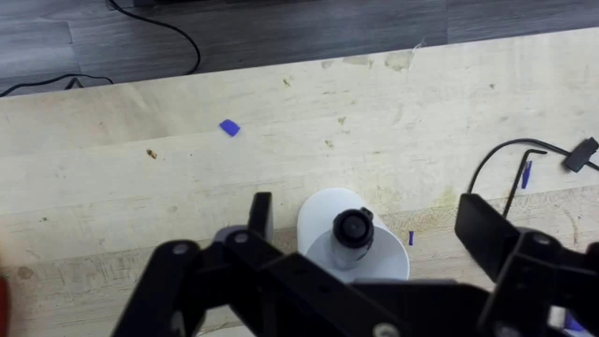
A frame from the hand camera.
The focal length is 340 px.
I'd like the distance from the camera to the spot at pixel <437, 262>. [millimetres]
The spot at pixel <437, 262> sits about 321 millimetres away.

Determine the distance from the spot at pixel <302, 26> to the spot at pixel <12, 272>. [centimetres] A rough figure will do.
roughly 105 centimetres

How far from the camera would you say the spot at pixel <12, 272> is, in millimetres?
Depth: 291 millimetres.

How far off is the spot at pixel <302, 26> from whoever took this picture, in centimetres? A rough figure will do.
Roughly 114 centimetres.

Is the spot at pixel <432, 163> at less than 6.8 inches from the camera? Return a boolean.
false

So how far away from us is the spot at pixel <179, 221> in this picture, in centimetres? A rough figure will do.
29 centimetres, roughly.

